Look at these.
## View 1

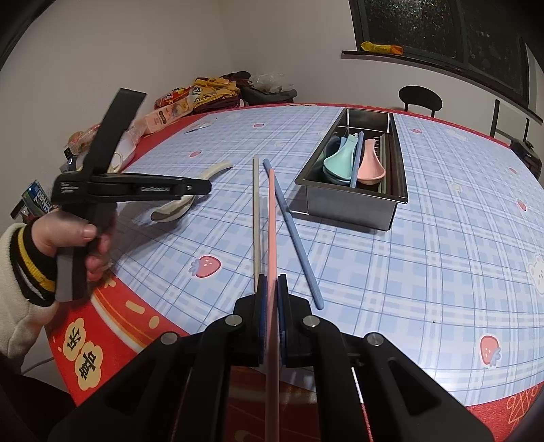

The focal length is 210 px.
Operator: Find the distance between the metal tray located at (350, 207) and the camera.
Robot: About 172 mm.
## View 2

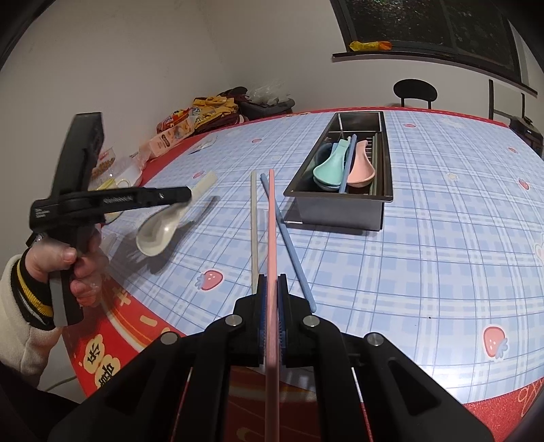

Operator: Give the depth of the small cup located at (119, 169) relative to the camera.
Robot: Estimated at 458 mm.
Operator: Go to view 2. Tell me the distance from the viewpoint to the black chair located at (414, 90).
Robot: Maybe 696 mm.
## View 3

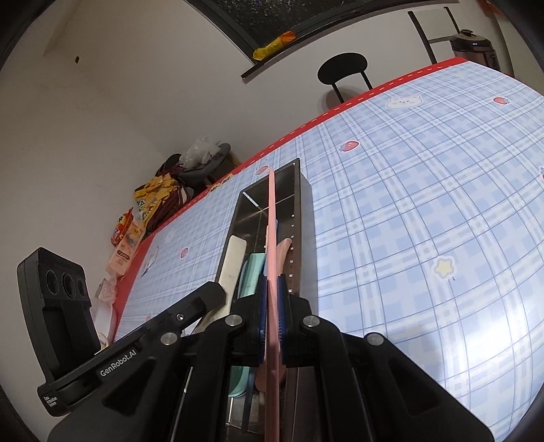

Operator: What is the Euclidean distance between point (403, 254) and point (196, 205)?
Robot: I'd say 506 mm.
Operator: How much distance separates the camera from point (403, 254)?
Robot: I'd estimate 134 mm.
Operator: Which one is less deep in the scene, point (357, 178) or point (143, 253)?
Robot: Point (357, 178), it seems.
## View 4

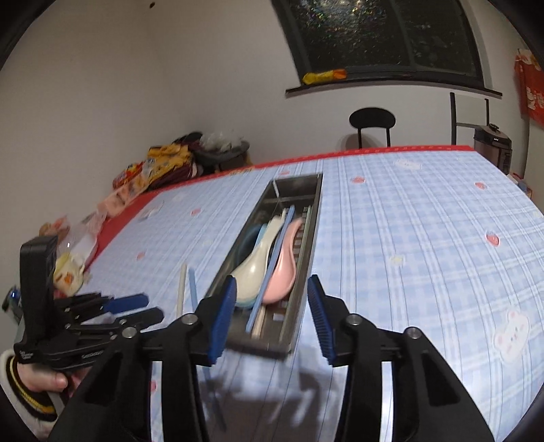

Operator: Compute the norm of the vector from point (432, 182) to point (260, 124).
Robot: roughly 1113 mm
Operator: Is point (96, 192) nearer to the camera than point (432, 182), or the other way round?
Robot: Point (432, 182), by the look of it.
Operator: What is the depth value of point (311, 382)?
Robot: Maybe 134 mm.
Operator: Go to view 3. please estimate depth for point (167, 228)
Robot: Depth: 611 mm.
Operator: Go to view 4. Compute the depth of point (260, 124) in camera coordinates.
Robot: I'd say 1193 mm.
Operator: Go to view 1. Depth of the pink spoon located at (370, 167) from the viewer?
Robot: Depth: 223 mm.
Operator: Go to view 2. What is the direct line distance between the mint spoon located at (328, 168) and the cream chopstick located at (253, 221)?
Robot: It's about 109 mm.
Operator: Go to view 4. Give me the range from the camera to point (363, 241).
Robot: Looks like 245 mm.
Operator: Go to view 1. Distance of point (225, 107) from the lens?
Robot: Roughly 837 mm from the viewpoint.
